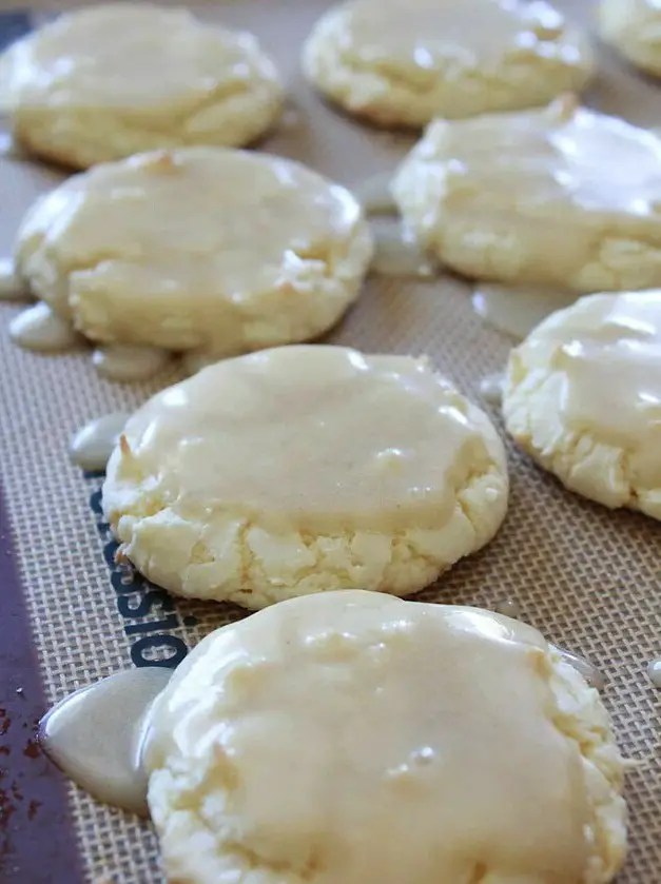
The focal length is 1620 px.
Guess the length of the round cookie shape at (306, 478). (Unit: metres) A rough figure will do. -> 0.07 m
